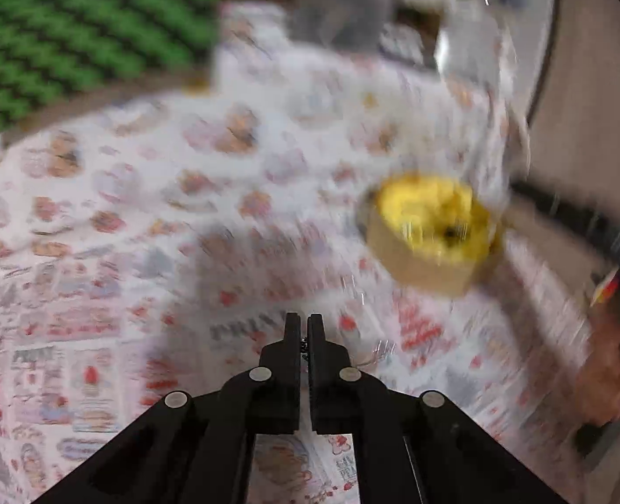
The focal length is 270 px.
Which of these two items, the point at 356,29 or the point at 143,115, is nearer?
the point at 143,115

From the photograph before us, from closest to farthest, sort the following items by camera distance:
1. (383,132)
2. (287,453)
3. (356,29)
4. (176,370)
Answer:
(287,453), (176,370), (356,29), (383,132)

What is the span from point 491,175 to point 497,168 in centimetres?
1.6

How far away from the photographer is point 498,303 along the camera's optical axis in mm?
206

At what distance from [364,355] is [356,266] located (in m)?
0.079

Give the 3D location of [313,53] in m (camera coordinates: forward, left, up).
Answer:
(0.158, -0.004, 0.145)

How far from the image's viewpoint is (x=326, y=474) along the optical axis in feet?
0.352

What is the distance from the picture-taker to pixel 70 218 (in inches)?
5.90

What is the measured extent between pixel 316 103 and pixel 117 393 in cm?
23.9

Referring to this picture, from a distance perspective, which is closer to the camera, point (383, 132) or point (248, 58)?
point (248, 58)

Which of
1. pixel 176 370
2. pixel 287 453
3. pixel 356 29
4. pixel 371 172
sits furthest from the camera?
pixel 371 172

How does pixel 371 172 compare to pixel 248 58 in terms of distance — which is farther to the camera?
pixel 371 172

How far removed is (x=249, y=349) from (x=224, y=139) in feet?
0.467

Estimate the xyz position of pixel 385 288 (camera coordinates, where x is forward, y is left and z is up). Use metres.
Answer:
(0.205, -0.059, -0.029)

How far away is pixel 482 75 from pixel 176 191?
1.222ft

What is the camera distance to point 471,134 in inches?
10.10

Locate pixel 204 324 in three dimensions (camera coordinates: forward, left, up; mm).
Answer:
(162, 68, -47)

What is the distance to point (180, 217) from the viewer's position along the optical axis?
20.8cm

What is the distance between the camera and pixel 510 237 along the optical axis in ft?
1.000

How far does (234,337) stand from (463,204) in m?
0.237

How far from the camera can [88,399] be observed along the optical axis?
0.341 ft

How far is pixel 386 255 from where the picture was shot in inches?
8.28

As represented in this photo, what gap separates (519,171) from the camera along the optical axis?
0.974 ft
